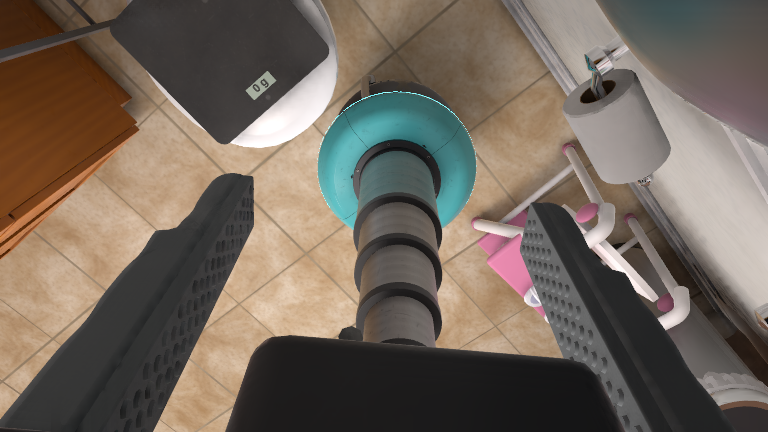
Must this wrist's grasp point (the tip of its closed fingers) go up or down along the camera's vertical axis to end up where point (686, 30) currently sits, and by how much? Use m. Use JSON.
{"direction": "up", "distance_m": 0.051}

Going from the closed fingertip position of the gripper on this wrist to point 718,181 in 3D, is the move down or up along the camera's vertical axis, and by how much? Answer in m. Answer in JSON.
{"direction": "up", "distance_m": 0.046}

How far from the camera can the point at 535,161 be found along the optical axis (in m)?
1.637

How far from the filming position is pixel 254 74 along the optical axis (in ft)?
3.519

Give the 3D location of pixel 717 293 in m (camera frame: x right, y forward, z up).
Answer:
(1.002, 1.690, -0.233)

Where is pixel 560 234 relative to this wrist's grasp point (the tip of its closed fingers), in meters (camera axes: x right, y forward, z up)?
(0.044, -0.021, -0.005)

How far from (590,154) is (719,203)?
33.7 centimetres

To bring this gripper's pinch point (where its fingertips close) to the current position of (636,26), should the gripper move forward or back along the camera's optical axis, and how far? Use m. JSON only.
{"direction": "forward", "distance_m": 0.027}

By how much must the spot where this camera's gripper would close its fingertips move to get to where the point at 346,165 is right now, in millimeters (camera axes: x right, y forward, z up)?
(-84, 1059, 110)

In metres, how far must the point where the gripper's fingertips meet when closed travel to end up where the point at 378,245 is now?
0.695

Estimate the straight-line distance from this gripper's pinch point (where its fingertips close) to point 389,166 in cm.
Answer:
94.5

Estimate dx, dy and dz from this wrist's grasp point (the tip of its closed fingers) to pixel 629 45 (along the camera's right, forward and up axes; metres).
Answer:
(0.096, 0.055, 0.067)

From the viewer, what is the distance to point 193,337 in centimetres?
11.6

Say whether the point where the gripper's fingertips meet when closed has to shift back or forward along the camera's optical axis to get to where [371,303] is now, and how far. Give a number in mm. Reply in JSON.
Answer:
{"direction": "forward", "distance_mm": 591}

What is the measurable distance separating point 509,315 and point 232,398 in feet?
3.423

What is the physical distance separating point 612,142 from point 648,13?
481 millimetres

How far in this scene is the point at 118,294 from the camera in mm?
105

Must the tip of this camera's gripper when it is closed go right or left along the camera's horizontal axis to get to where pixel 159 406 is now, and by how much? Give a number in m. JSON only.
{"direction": "left", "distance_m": 0.042}

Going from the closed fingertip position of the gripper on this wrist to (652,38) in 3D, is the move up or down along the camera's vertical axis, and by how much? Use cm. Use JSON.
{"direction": "up", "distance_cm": 5.9}

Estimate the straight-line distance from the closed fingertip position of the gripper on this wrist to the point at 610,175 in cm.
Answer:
55.9
